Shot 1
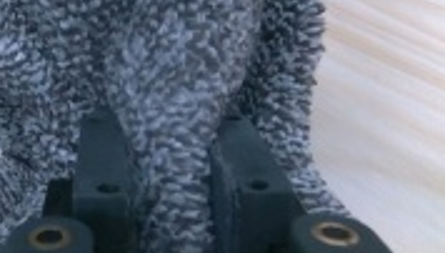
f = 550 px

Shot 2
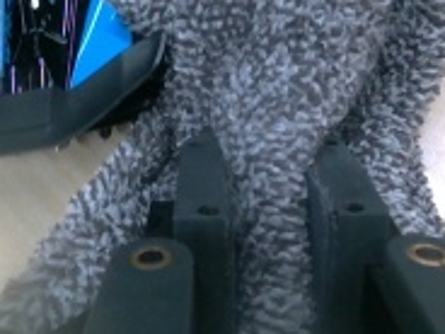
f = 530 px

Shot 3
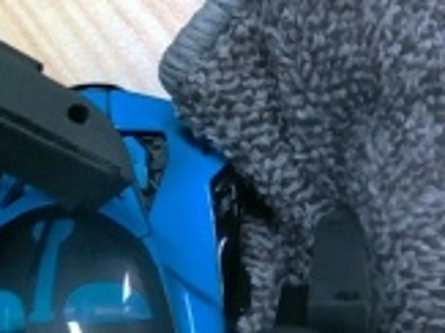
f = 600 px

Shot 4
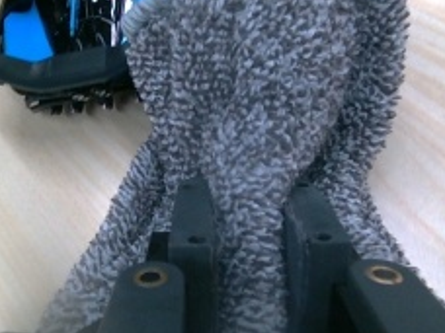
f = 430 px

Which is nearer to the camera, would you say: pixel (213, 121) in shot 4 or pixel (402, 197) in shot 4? Pixel (213, 121) in shot 4
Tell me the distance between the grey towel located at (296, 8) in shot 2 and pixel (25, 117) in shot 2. 2.3 in
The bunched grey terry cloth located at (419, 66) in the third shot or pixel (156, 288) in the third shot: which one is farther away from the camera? Pixel (156, 288) in the third shot
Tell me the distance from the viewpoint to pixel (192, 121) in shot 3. 3.8 in
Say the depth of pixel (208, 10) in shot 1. 3.0 in
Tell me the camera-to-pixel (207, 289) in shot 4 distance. 2.6 in
